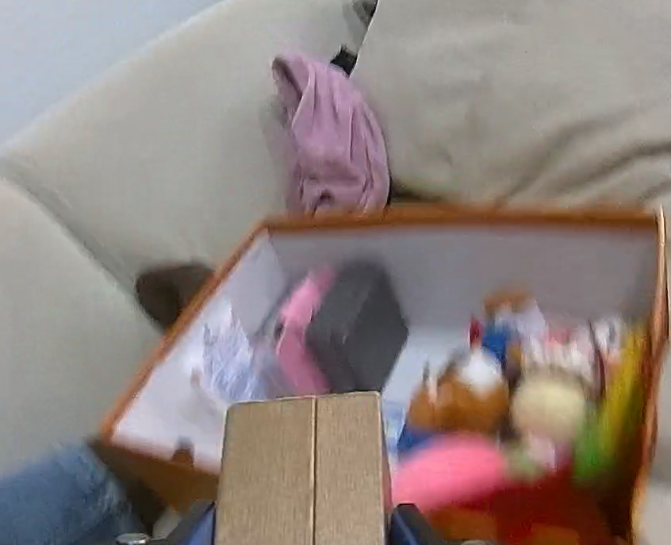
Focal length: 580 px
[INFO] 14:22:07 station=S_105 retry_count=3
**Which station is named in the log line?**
S_105

**Which is nearer in depth, the cushion near (x=555, y=47) or the spot at (x=92, y=461)? Return JSON.**
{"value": "spot at (x=92, y=461)"}

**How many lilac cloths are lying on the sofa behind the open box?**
There is one lilac cloth on the sofa.

**How far from the camera would you say the dark case near (x=357, y=337) is? Give it in cm. Return JSON.**
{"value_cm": 40.5}

**How much distance separates the camera from the small brown box near (x=300, y=516)? Give it in cm. Return JSON.**
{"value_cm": 11.4}

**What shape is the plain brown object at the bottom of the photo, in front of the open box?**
Boxy, with flat rectangular faces

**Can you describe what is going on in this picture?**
A large open box with a white inside and brown edges sits on a pale sofa, holding colourful soft-looking items on the right and a dark grey blocky object beside something pink on the left. A brown boxy object is in the foreground, and a lilac cloth lies on the sofa behind. Some blue denim shows at the lower left, and the image is rather blurry.

